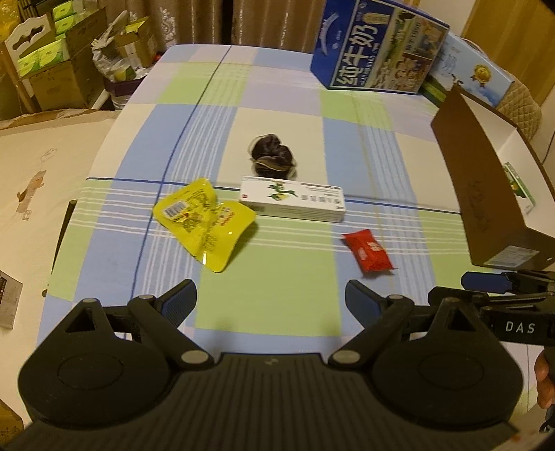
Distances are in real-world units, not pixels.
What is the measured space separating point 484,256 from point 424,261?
4.32 inches

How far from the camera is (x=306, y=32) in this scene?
1.187 meters

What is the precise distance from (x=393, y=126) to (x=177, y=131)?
39.5 cm

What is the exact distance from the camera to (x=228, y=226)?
0.268 meters

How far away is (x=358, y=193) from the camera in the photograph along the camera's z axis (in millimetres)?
345

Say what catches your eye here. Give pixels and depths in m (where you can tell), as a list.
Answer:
- red candy packet (369,252): 0.270 m
- blue milk carton case (376,54): 0.413 m
- yellow snack packet (205,222): 0.271 m
- brown cardboard box (482,194): 0.303 m
- long white medicine box (293,203): 0.295 m
- light blue box (475,76)

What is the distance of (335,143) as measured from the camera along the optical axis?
39.1 centimetres

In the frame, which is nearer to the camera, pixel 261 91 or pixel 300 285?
pixel 300 285

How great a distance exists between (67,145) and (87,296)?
2.541 ft

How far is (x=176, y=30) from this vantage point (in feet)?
3.920

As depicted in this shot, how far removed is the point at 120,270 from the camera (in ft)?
0.817

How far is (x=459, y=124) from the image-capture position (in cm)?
36.8

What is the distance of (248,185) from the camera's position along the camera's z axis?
0.300 meters

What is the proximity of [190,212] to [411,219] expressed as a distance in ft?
0.977

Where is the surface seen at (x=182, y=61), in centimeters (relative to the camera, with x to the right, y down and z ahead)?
(-20.0, -35.6, 47.8)

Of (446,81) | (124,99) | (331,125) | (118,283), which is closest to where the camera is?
(118,283)

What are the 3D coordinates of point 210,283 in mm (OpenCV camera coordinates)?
(-63, 65, 258)

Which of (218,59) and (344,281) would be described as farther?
(218,59)
